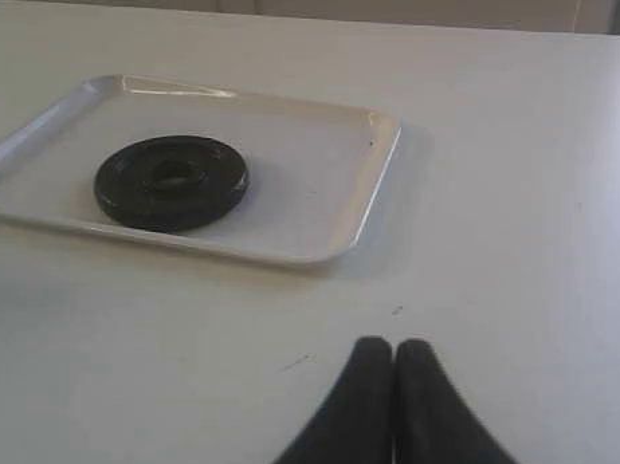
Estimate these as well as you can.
The tray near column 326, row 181 sits 12.7 inches from the gripper's fingertips.
The Euclidean distance from the gripper fingertips to the plate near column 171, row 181 is 12.6 inches.
